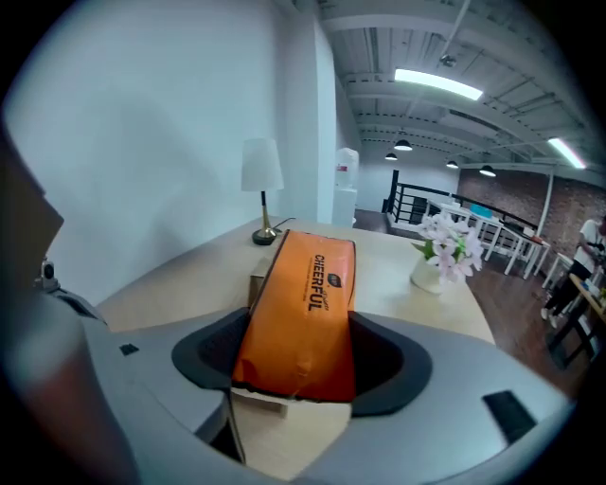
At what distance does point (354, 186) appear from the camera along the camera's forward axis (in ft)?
5.16

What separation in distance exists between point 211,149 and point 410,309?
873 mm

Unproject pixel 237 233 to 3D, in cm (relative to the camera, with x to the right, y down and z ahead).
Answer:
(-31.8, -3.8, 65.9)

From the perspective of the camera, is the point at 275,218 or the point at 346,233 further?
the point at 275,218

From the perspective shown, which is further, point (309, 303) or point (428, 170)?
point (428, 170)

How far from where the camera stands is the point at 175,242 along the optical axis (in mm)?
451

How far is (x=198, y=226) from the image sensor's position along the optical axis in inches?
20.92

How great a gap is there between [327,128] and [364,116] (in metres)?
3.47

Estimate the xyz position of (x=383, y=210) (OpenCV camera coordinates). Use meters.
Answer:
(2.409, -0.913, 3.905)

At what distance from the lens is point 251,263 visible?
1.436 ft

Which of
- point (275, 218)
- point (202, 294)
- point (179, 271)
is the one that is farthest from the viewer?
point (275, 218)

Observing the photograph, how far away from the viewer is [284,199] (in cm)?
110.1

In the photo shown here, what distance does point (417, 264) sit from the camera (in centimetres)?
34.4

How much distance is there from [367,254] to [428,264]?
211mm

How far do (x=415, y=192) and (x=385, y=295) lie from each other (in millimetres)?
4171

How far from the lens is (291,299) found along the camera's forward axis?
9.9 cm

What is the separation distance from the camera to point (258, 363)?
0.07 metres
